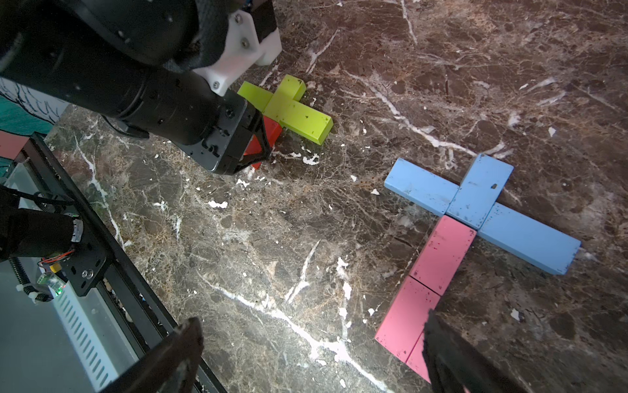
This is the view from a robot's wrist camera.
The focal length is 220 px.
- With a barrier placed midway between the lime green block located at 258,96 and the pink block located at 439,259, which side of it in the image, right or left, would the arm reach to grab the pink block located at 439,259?
- right
- Which way would a fan aimed from the lime green block located at 258,96 at the pink block located at 439,259 push the air, right or left as seen by the camera?
- right
- A robot reported the pink block located at 439,259 as the more distant object compared with the lime green block located at 258,96. Was that report accurate?
- no
- Using a depth slice that isolates whichever of the pink block located at 439,259 and the lime green block located at 258,96 is nearer, would the slice exclude the lime green block located at 258,96?
- yes
